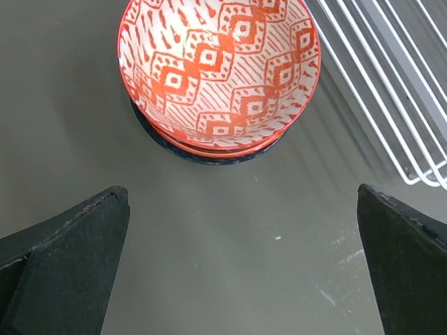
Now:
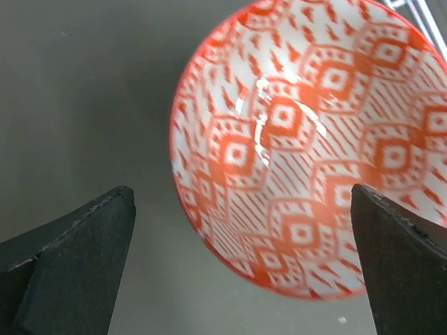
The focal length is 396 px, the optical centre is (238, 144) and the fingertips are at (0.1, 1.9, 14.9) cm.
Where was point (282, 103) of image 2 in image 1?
[207, 48]
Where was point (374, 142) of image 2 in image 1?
[273, 70]
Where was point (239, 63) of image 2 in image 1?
[171, 13]
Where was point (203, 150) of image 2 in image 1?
[147, 70]
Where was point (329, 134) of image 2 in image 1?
[243, 69]
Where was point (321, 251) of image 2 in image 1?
[232, 136]
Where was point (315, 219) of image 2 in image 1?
[232, 123]
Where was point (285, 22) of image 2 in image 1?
out of view
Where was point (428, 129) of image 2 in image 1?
[300, 48]
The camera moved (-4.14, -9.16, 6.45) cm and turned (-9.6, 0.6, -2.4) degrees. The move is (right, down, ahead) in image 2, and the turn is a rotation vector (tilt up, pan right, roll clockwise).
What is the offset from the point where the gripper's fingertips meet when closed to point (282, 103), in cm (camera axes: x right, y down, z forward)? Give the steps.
In image 1: (207, 48)
Lens distortion: small
With the camera's turn undone = (207, 48) rotated by (9.6, -0.6, 2.4) degrees = (207, -27)
Shift in y = -27 − 103 = -130 px
Pixels from centre = -27 − 144 = -171 px
Depth = (focal length × move down − pixels from centre × move ahead) / shift = (396 × (-9.16) − (-171) × 6.45) / (-130) = (-3627.36 − (-1102.95)) / (-130) = -2524.41 / (-130) = 19.4 cm
Right of the camera = (x − centre x) × depth / focal length = (282 − 238) × 19.4 / 396 = 2.2 cm
Down from the camera = (y − centre y) × depth / focal length = (103 − 144) × 19.4 / 396 = -2.0 cm
Offset = (right, down, depth) − fingertips = (2.2, -2.0, 19.4) − (0.1, 1.9, 14.9) = (2.1, -3.9, 4.5) cm
Would the fingertips close on that exact spot? no
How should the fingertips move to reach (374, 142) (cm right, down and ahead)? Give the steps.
In image 1: (273, 70)
Lens distortion: small
With the camera's turn undone = (273, 70) rotated by (9.6, -0.6, 2.4) degrees = (275, 0)
Shift in y = 0 − 142 = -142 px
Pixels from centre = 0 − 144 = -144 px
Depth = (focal length × move down − pixels from centre × move ahead) / shift = (396 × (-9.16) − (-144) × 6.45) / (-142) = (-3627.36 − (-928.8)) / (-142) = -2698.56 / (-142) = 19.0 cm
Right of the camera = (x − centre x) × depth / focal length = (374 − 238) × 19.0 / 396 = 6.5 cm
Down from the camera = (y − centre y) × depth / focal length = (142 − 144) × 19.0 / 396 = -0.1 cm
Offset = (right, down, depth) − fingertips = (6.5, -0.1, 19.0) − (0.1, 1.9, 14.9) = (6.4, -2.0, 4.1) cm
Would the fingertips close on that exact spot? no
